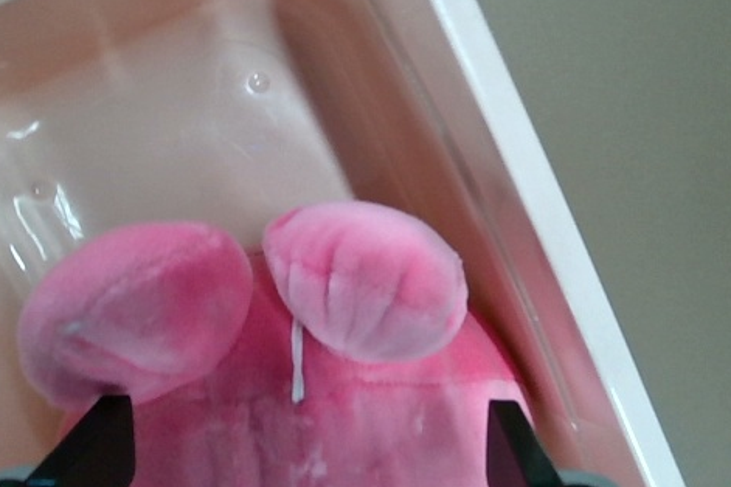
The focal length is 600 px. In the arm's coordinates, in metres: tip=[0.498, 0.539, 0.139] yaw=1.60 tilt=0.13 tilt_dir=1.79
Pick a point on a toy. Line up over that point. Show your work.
Toy: at (312, 376)
Spot straight below the gripper: (312, 392)
Error right in the picture ≈ 0.000 m
Error up in the picture ≈ 0.005 m
Picture right, in the arm's axes = (cos(yaw), sin(yaw)) = (cos(1.60), sin(1.60)) = (-0.029, 1.000)
Picture up, in the arm's axes = (-sin(yaw), cos(yaw)) = (-1.000, -0.029)
Move = error right × picture right + error up × picture up = 0.000 × (-0.029, 1.000) + 0.005 × (-1.000, -0.029) = (-0.005, 0.000) m
Goal = tip + move = (0.498, 0.539) + (-0.005, 0.000) = (0.493, 0.539) m
Length of the move = √((-0.005)² + 0.000²) = 0.005 m
Lined up before the move (within 0.02 m)? 0.005 < 0.02, so yes
